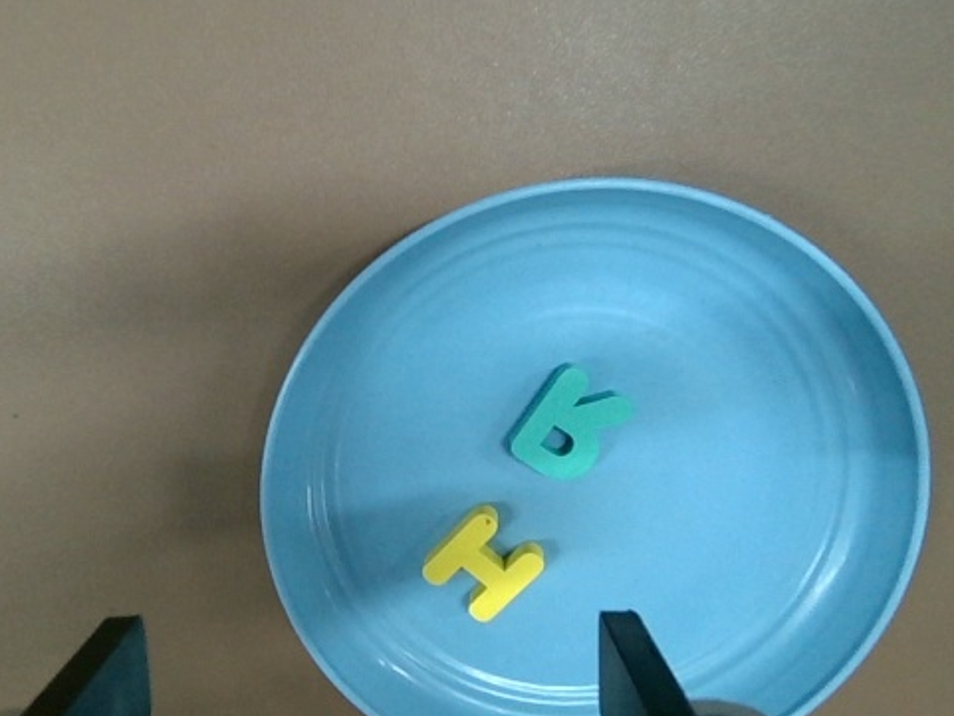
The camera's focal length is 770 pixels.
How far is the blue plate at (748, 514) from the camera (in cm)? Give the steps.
Actual span ≈ 19.3 cm
Opposite edges: (275, 582), (908, 373)
Span in pixels = √((908 - 275)² + (582 - 373)²) = 667 px
Distance = focal length × actual span / span in pixels = 770 × 19.3 / 667 = 22.3 cm
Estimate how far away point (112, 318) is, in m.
0.245
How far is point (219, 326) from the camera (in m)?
0.244
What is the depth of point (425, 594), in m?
0.258
